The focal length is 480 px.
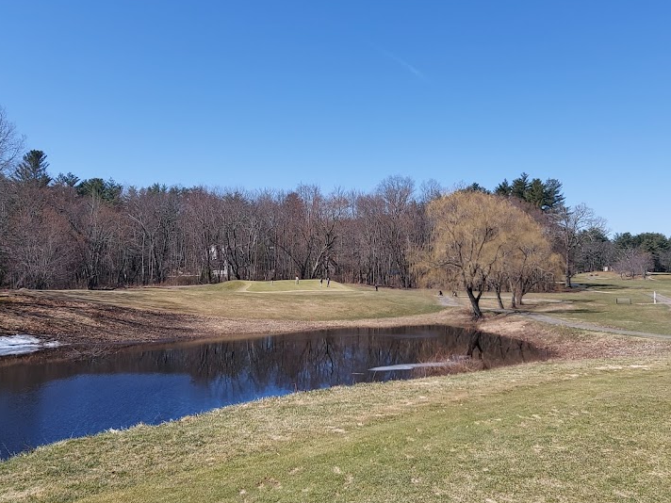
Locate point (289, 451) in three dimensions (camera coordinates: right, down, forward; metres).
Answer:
(-0.75, 3.39, 8.16)

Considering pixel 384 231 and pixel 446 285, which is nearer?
pixel 446 285

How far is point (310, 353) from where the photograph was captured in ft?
90.8

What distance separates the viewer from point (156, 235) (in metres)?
72.2

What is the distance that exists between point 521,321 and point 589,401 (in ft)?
83.5

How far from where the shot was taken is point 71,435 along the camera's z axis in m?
12.7

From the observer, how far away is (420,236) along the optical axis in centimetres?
7169

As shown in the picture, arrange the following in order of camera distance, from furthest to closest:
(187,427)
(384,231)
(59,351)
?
1. (384,231)
2. (59,351)
3. (187,427)

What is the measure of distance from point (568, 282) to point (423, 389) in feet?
212

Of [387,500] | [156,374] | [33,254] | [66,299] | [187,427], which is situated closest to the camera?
[387,500]

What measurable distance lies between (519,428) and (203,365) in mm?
18407

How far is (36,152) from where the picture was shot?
71.9 m

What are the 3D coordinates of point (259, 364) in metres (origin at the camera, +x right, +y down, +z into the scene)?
(-3.79, 5.73, 24.57)

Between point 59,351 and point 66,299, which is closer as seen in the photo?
point 59,351

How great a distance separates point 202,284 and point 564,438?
59.8 m

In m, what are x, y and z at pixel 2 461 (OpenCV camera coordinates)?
(-5.98, 3.78, 9.10)

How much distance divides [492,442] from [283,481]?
345 cm

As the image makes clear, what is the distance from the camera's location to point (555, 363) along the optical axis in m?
18.0

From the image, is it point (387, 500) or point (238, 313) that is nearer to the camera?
point (387, 500)

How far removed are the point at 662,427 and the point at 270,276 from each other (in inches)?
2696

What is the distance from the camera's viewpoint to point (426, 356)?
1021 inches

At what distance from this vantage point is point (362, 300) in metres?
47.7

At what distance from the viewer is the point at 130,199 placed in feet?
248
